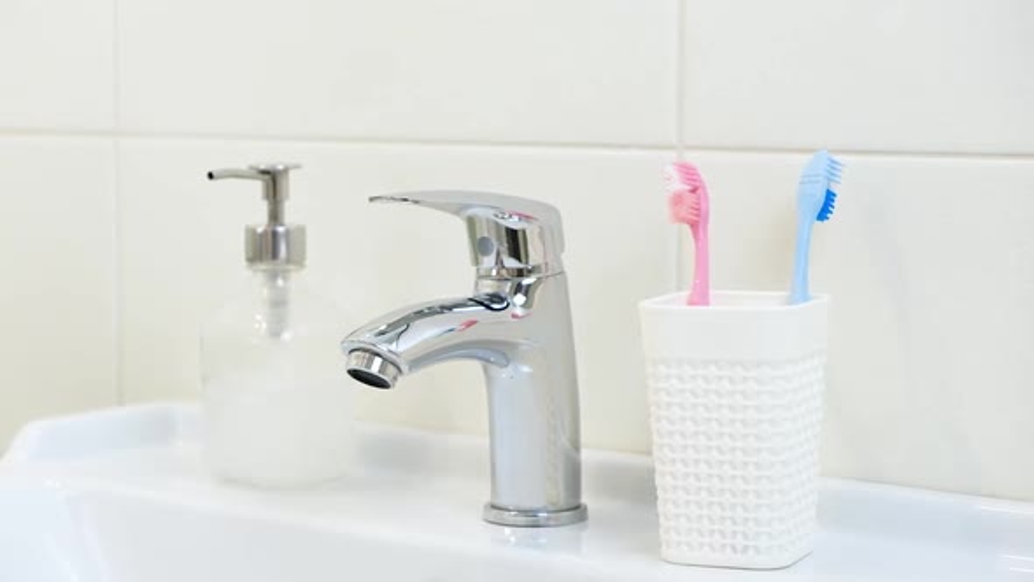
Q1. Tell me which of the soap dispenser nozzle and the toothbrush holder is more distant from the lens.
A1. soap dispenser nozzle

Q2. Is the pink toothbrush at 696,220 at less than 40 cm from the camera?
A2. no

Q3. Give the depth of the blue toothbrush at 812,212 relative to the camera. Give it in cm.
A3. 104.5

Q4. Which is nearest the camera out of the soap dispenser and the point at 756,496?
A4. point at 756,496

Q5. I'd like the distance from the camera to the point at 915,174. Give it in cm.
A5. 106.0

